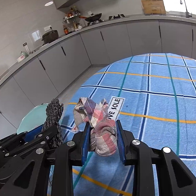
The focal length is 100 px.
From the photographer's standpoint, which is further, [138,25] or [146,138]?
[138,25]

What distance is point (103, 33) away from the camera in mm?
1303

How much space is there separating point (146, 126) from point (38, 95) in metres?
1.314

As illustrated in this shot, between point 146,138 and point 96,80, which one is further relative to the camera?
point 96,80

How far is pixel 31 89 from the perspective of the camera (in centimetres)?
107.9

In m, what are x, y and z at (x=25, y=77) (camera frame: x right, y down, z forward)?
(-0.855, -0.241, 0.980)

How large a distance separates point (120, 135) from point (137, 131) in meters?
0.117

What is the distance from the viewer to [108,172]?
138 millimetres

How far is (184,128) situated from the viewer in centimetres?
14.9

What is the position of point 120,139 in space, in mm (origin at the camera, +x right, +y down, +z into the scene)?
(20, 36, 83)

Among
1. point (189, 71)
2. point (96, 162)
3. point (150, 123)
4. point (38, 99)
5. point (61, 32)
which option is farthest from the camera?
point (61, 32)

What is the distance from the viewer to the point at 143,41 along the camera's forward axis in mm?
1101

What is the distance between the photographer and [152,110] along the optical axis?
0.210m

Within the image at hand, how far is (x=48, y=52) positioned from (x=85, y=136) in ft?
4.592

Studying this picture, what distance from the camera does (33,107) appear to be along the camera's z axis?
114.0 centimetres

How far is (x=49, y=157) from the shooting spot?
0.064 meters

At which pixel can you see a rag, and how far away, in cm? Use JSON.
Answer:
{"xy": [101, 127], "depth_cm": 10.1}

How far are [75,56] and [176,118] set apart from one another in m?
1.641
